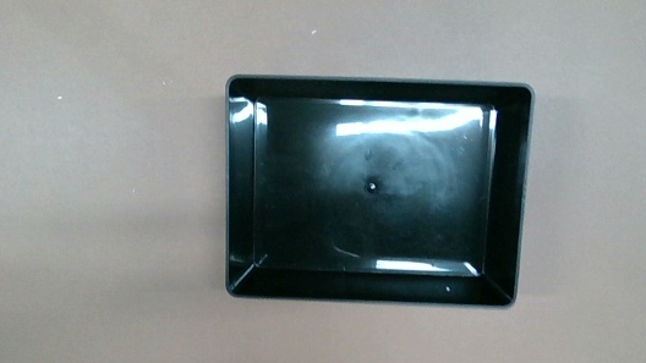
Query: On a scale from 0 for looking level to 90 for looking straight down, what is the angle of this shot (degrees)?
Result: About 84°
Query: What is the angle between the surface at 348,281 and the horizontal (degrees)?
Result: About 73°
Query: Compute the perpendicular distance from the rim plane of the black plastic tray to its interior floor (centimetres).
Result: About 6.3cm
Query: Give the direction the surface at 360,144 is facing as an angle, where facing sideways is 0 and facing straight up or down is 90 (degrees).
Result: About 89°
